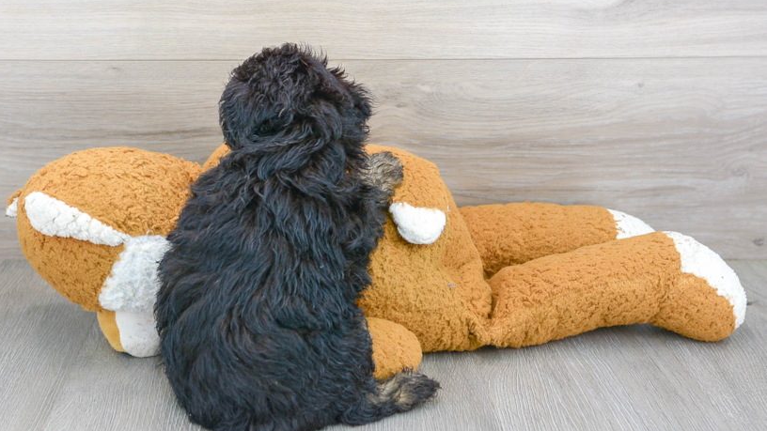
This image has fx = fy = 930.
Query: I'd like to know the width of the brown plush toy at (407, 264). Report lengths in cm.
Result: 19.3 cm.
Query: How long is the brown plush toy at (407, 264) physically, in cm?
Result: 63.0 cm.
